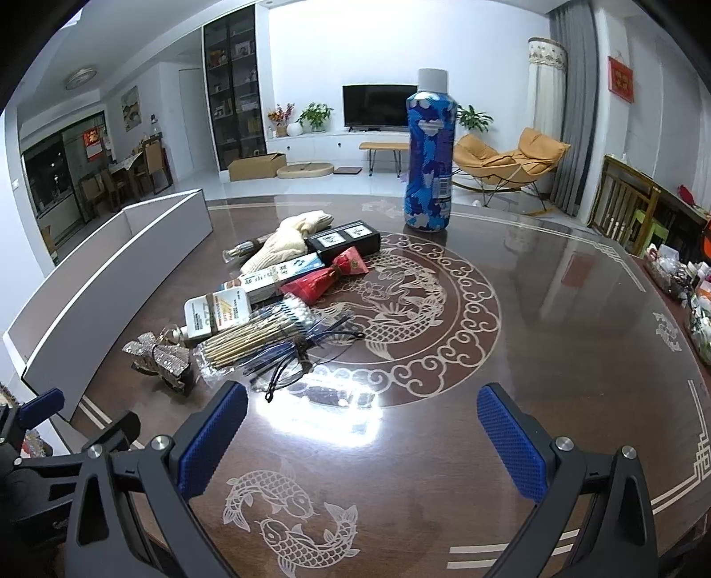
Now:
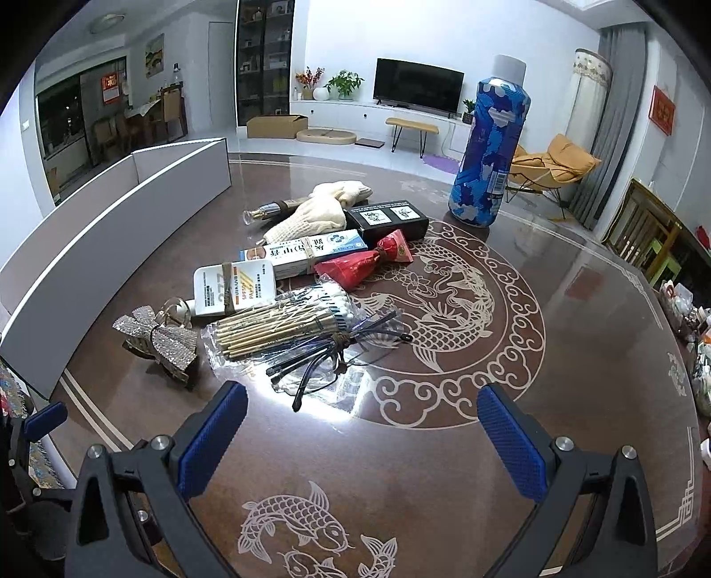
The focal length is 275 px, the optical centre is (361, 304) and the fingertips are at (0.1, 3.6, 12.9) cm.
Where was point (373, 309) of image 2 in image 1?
[331, 316]
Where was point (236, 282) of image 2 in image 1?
[218, 308]
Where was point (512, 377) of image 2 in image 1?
[464, 357]
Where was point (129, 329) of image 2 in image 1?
[135, 350]
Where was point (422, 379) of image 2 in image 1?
[374, 367]
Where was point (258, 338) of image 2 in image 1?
[237, 349]
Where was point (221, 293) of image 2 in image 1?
[207, 318]
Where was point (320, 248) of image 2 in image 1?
[284, 273]
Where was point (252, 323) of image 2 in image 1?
[231, 338]
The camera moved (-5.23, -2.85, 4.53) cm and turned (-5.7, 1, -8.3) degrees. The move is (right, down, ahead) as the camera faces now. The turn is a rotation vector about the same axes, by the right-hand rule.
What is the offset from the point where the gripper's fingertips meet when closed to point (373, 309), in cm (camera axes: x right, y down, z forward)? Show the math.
In image 1: (331, 316)
Lens distortion: small
Corrected for the turn = (331, 316) rotated by (5.7, -1, 8.3) degrees = (327, 284)
Parallax in x = 327 - 373 = -46 px
Pixels from centre = 327 - 361 = -34 px
Depth = (focal length * move right - pixels from centre * move ahead) / parallax = (275 * (-5.23) - (-34) * 4.53) / (-46) = (-1438.25 - (-154.02)) / (-46) = -1284.23 / (-46) = 27.9 cm
Right of the camera = (x - centre x) * depth / focal length = (373 - 361) * 27.9 / 275 = 1.2 cm
Down from the camera = (y - centre y) * depth / focal length = (309 - 304) * 27.9 / 275 = 0.5 cm
Offset = (right, down, depth) - fingertips = (1.2, 0.5, 27.9) - (0.1, 3.6, 12.9) = (1.1, -3.1, 15.0) cm
Would the fingertips close on that exact spot? no
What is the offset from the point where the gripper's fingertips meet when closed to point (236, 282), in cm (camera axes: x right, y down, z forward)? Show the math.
In image 1: (218, 308)
Lens distortion: too large to triangulate
Estimated depth ~ 24.8 cm
Right of the camera ~ -12.2 cm
Down from the camera ~ -2.2 cm
Offset = (right, down, depth) - fingertips = (-12.2, -2.2, 24.8) - (0.1, 3.6, 12.9) = (-12.3, -5.8, 11.9) cm
Would the fingertips close on that exact spot? no
